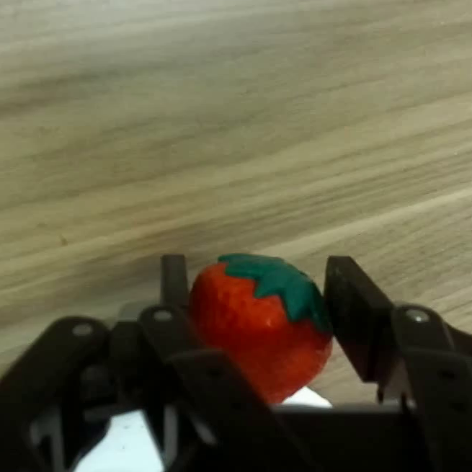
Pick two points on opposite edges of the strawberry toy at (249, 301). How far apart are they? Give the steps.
True span ≈ 4.4 cm
Edges: (211, 264), (320, 371)
Apparent span = √((320 - 211)² + (371 - 264)²) = 153 px
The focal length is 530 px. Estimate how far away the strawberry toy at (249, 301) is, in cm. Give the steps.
Depth = focal length · true span / apparent span = 530 · 4.4 / 153 = 15.2 cm
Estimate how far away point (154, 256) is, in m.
0.209
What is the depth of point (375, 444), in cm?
8.7
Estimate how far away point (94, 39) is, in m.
0.178
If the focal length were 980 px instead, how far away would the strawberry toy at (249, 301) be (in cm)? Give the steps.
Depth = focal length · true span / apparent span = 980 · 4.4 / 153 = 28.2 cm
